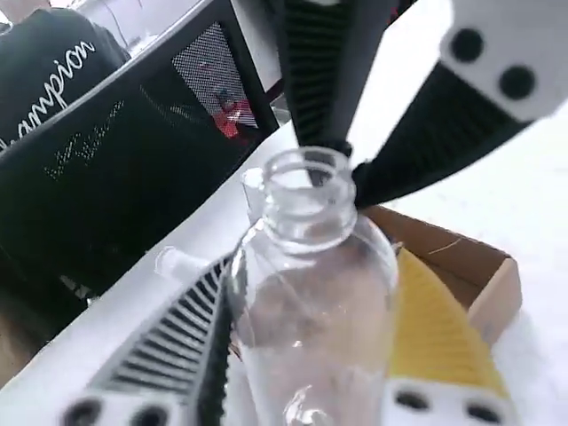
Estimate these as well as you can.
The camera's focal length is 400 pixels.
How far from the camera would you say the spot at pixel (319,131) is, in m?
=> Approx. 0.117 metres
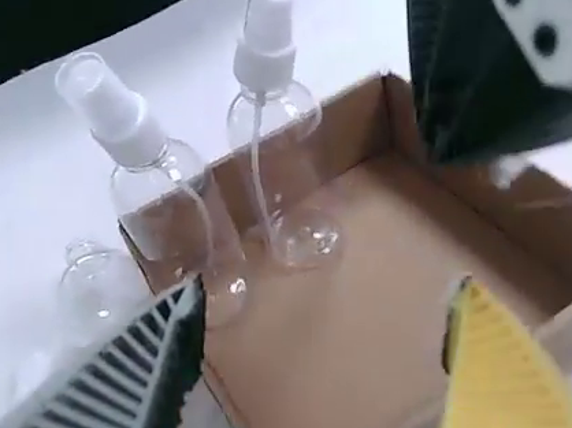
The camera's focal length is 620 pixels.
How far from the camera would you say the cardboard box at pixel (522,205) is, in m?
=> Approx. 0.261 metres
